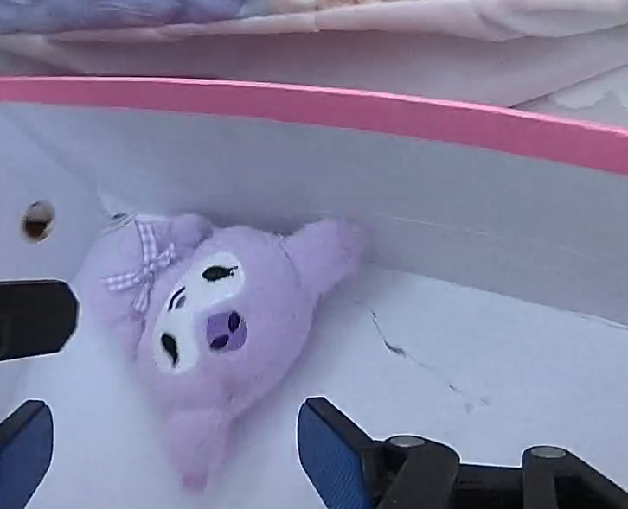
> whats closer to the camera pixel (610, 50) or pixel (212, 266)
Pretty sure it's pixel (610, 50).
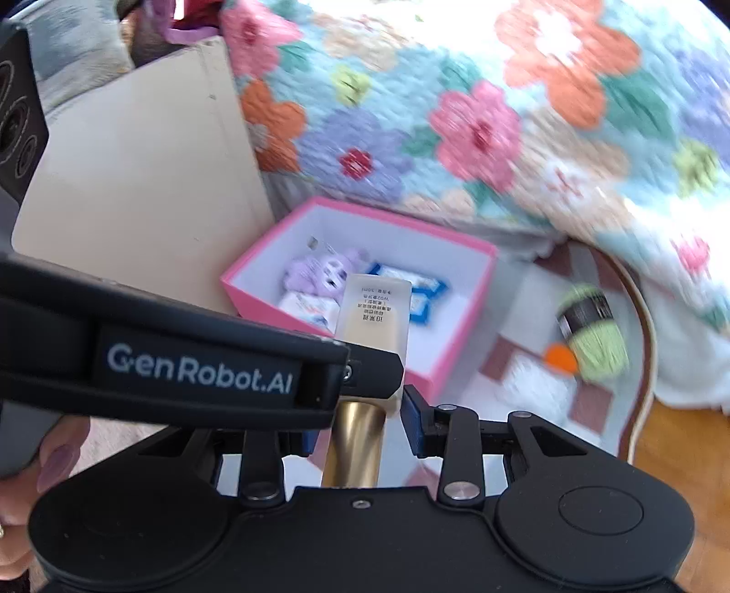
> whats closer to the camera pixel (589, 271) or pixel (607, 310)
Pretty sure it's pixel (607, 310).
